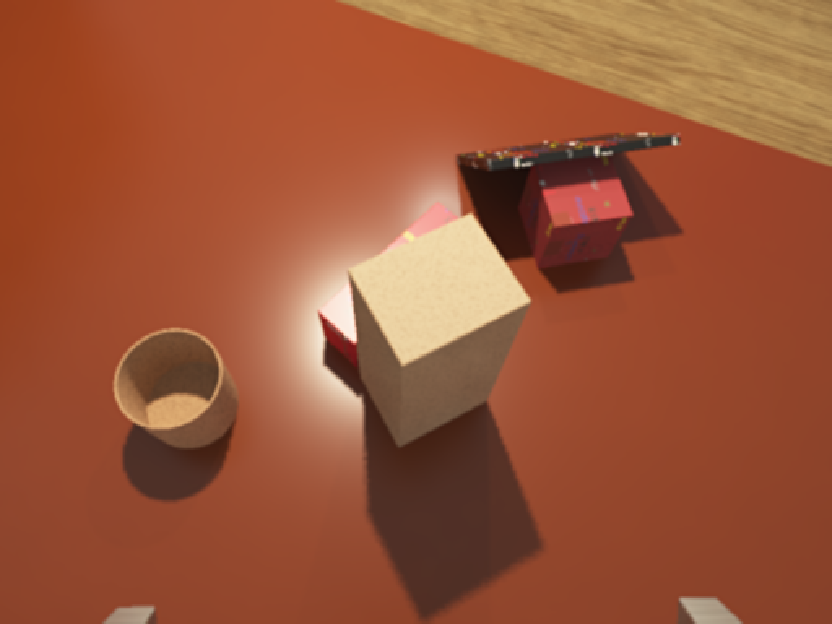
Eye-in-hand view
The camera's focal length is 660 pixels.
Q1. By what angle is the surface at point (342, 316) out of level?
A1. 1°

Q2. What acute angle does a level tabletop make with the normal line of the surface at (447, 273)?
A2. 90°

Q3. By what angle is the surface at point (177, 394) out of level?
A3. 0°

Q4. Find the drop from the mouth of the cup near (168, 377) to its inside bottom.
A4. 6.7 centimeters

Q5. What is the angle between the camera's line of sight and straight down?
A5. 25°

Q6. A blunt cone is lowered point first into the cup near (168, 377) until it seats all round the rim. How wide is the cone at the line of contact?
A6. 7.9 centimeters

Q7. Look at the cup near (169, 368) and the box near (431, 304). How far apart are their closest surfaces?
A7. 10.7 centimeters

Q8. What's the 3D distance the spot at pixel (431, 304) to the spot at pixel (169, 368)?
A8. 29.5 centimeters

